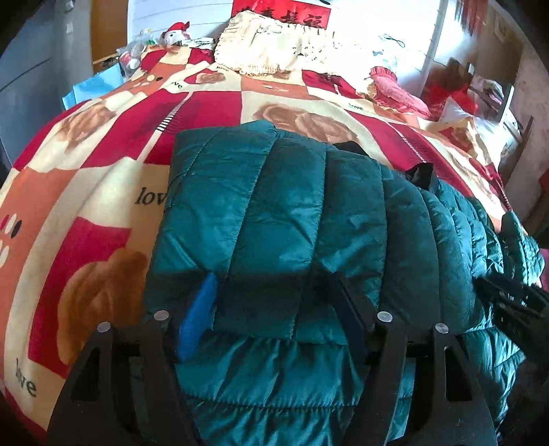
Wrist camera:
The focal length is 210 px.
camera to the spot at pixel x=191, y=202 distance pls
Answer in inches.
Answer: 4.9 in
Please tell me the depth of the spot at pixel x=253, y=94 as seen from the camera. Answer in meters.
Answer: 0.427 m
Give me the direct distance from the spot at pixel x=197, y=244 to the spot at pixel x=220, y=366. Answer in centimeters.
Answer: 6.9 cm
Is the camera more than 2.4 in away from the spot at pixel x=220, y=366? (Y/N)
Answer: Y
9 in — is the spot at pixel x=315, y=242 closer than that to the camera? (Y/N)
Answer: Y
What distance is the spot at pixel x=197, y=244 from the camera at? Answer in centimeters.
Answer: 11.4 cm
